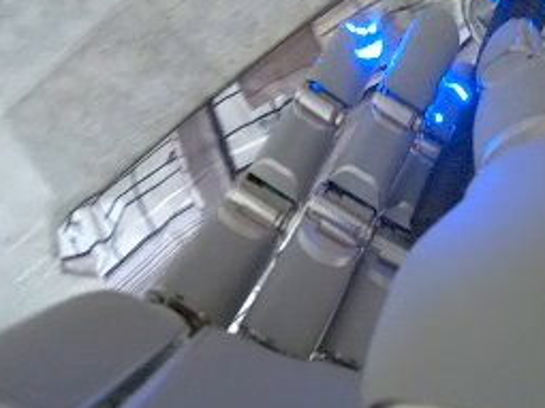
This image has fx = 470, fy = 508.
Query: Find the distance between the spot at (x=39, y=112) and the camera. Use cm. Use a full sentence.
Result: In camera coordinates, the spot at (x=39, y=112) has a depth of 64.2 cm.
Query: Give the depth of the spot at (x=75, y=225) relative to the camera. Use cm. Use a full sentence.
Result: From the lens, the spot at (x=75, y=225) is about 84.4 cm away.
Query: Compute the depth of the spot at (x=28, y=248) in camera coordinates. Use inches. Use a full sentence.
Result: In this image, the depth of the spot at (x=28, y=248) is roughly 34.5 in.
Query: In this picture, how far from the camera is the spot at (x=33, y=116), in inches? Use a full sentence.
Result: From the viewpoint of this photo, the spot at (x=33, y=116) is 25.3 in away.
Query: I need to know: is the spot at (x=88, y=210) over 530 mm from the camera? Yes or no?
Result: Yes.
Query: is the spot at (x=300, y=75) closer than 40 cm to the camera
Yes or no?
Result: No.
